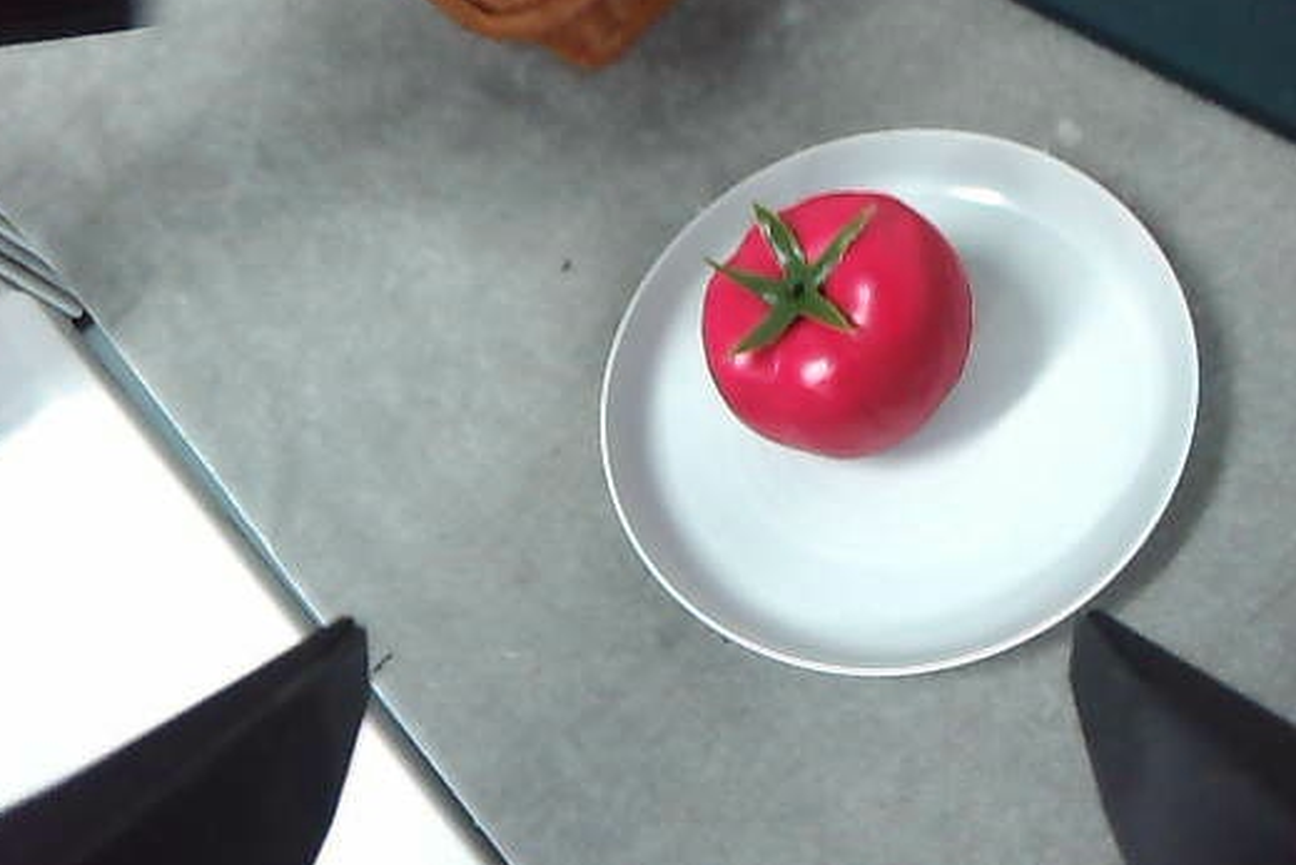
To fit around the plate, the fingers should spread 19 cm.
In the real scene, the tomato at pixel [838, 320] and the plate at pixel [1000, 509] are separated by 8 cm, point to point.
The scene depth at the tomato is 31 cm.
